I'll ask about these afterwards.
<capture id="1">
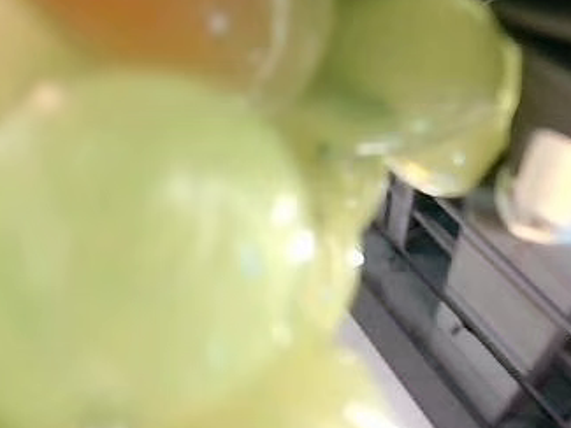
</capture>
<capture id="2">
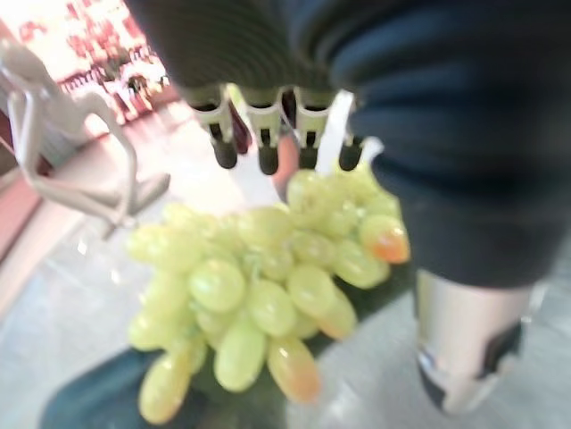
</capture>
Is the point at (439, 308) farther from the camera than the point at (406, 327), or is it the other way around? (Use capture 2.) the point at (406, 327)
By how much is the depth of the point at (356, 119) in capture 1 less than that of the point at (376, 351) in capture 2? 2.8in
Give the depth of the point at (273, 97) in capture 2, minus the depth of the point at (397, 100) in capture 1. 2.0in
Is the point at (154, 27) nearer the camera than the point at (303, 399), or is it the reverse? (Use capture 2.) the point at (154, 27)
